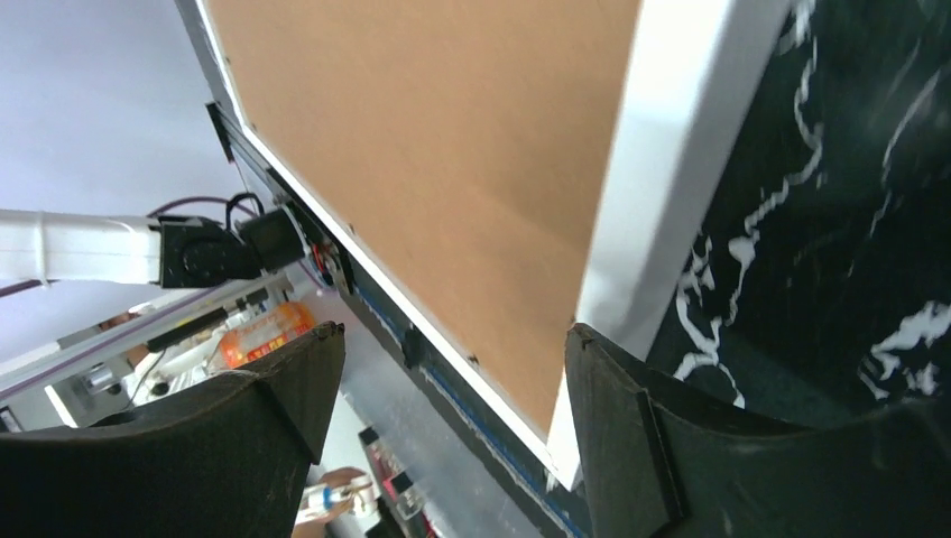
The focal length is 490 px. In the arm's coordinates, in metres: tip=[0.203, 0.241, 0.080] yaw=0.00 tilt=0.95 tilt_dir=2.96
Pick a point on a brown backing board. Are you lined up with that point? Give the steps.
Brown backing board: at (431, 105)
Spot straight below the gripper: (555, 274)
Gap right in the picture ≈ -0.070 m
Gap up in the picture ≈ 0.037 m
Picture right, in the arm's axes = (cos(yaw), sin(yaw)) = (cos(0.00), sin(0.00)) = (1.000, 0.000)
Picture up, in the arm's axes = (-sin(yaw), cos(yaw)) = (0.000, 1.000)
Move = gap right × picture right + gap up × picture up = -0.070 × (1.000, 0.000) + 0.037 × (0.000, 1.000) = (-0.070, 0.037) m
Target = tip + move = (0.203, 0.241) + (-0.070, 0.037) = (0.133, 0.278) m
Length of the move = √((-0.070)² + 0.037²) = 0.079 m
Lined up (within 0.02 m)? 0.079 ≥ 0.02, so no
